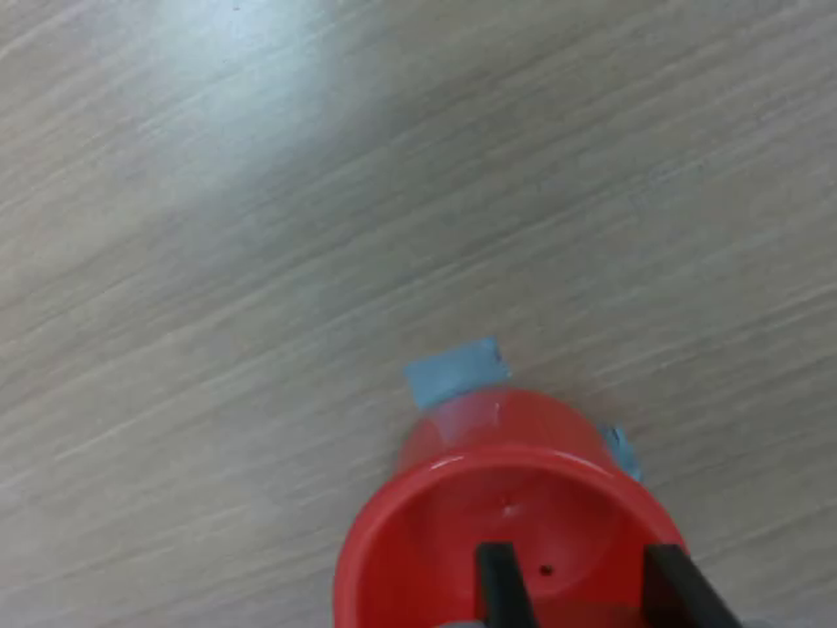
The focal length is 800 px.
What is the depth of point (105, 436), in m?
0.288
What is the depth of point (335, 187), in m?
0.262
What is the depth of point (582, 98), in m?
0.251
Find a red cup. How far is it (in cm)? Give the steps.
Position in the image: (501, 463)
Edge pixels: (364, 507), (662, 507)
Size in pixels = 662 − 364 = 298 px
Physical size ≈ 7.7 cm
Depth = focal length × physical size ÷ size in pixels = 800 × 7.7 ÷ 298 = 20.7 cm
